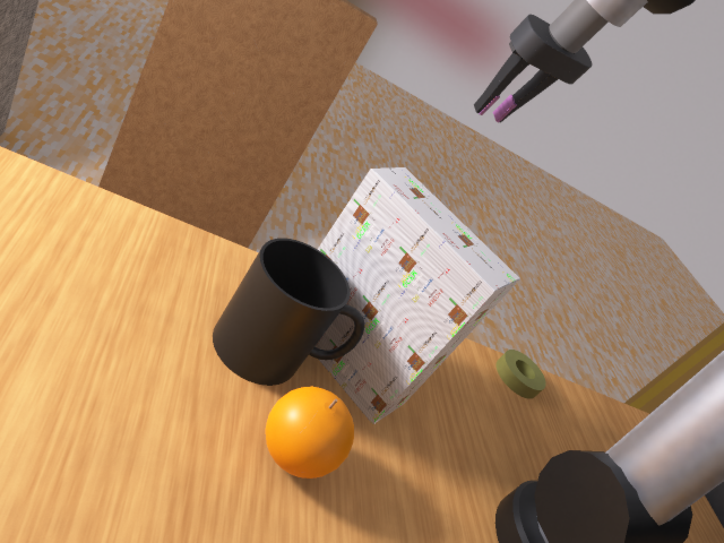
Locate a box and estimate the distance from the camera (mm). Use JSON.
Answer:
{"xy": [405, 289], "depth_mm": 547}

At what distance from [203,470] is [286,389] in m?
0.126

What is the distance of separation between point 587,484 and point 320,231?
2.160 metres

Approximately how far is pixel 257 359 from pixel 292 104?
1467mm

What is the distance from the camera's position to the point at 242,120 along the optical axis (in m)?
1.888

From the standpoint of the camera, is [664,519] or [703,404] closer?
[703,404]

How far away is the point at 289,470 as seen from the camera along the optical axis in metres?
0.475

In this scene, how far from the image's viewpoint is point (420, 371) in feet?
1.812

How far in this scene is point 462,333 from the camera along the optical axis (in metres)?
0.547

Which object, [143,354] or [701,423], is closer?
[701,423]

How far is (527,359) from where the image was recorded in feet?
2.709

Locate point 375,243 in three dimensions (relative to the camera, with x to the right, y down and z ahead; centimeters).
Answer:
(1.2, -2.6, 55.8)

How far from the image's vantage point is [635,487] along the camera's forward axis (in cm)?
49.6

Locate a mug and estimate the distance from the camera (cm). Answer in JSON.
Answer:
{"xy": [278, 321], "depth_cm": 50.9}

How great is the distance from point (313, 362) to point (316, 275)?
0.097 meters

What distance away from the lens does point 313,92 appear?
184.8 cm

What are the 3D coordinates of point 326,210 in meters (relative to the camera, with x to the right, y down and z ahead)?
(-0.165, -0.281, 2.773)

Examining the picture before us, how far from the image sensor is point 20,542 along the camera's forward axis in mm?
360

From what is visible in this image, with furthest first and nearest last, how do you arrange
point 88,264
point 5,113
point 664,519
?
point 5,113, point 88,264, point 664,519
